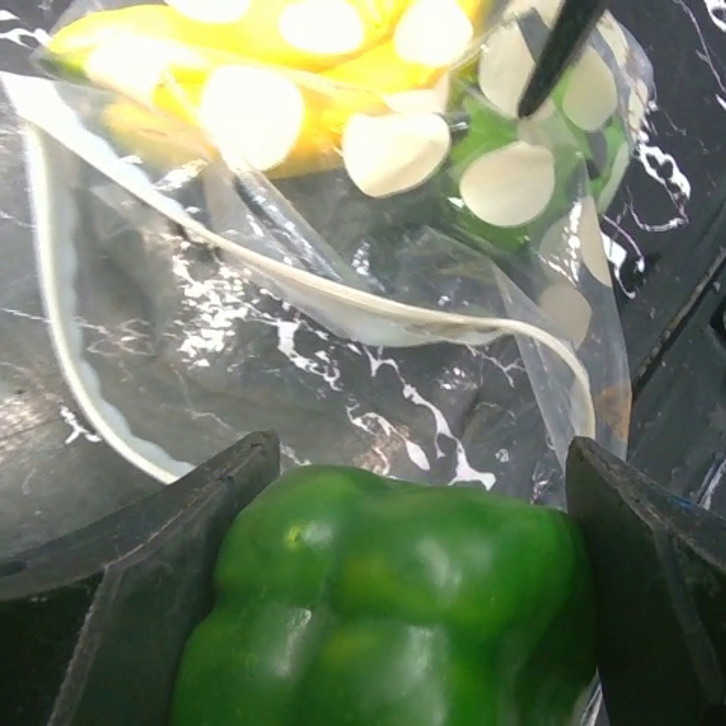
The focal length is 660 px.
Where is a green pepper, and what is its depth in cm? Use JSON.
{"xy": [400, 616], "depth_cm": 8.4}
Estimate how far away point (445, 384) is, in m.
0.288
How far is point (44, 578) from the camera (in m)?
0.068
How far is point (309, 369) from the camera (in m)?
0.261
